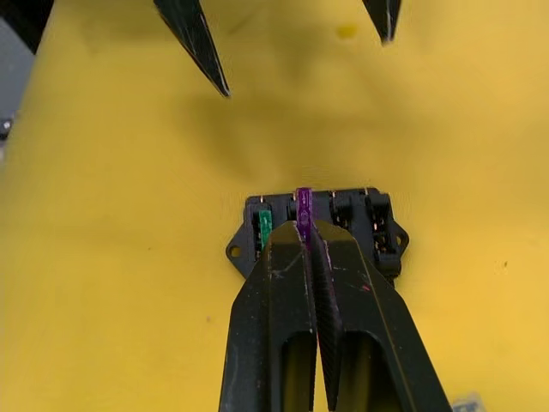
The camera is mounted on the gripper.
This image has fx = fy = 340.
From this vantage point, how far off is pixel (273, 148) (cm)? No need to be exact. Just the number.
18
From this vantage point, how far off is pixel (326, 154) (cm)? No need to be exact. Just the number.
17
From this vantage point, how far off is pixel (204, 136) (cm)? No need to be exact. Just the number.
18
